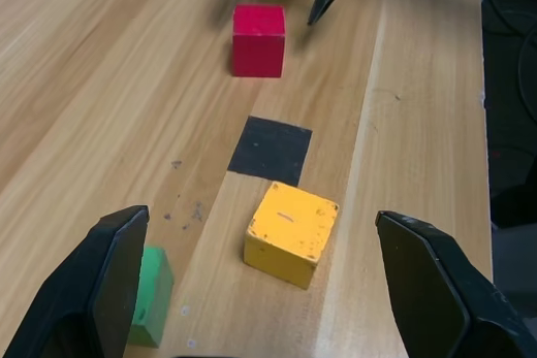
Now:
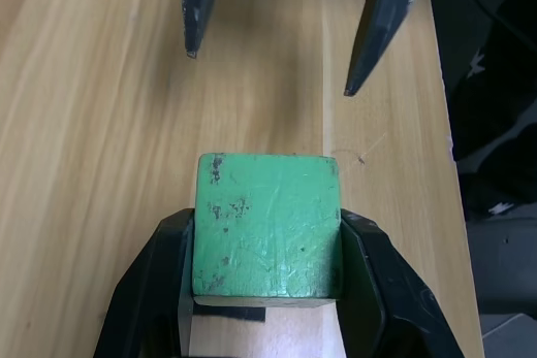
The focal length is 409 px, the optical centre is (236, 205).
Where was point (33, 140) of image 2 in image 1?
[149, 61]
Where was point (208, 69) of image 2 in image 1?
hidden
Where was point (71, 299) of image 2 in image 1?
[154, 151]
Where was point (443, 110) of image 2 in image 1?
[479, 74]
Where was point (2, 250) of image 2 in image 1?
[114, 117]
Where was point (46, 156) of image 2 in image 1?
[156, 70]
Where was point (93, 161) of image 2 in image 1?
[187, 76]
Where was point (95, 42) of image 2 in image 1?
[203, 11]
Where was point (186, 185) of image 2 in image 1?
[252, 97]
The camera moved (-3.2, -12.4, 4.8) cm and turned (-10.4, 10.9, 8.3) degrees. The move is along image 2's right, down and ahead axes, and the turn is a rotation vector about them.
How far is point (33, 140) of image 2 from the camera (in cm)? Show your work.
Match in image 1: (149, 61)
Lens distortion: small
Corrected for the turn = (149, 61) rotated by (10.4, -10.9, -8.3) degrees = (22, -20)
Parallax in y = -20 − 140 = -160 px
Pixels from centre = -20 − 205 = -225 px
Depth = (focal length × move down − pixels from centre × move ahead) / parallax = (409 × (-12.4) − (-225) × 4.8) / (-160) = (-5071.6 − (-1080)) / (-160) = -3991.6 / (-160) = 24.9 cm
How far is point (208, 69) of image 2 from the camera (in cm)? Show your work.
Match in image 1: hidden, so can't triangulate
Depth by eye ≈ 28.0 cm
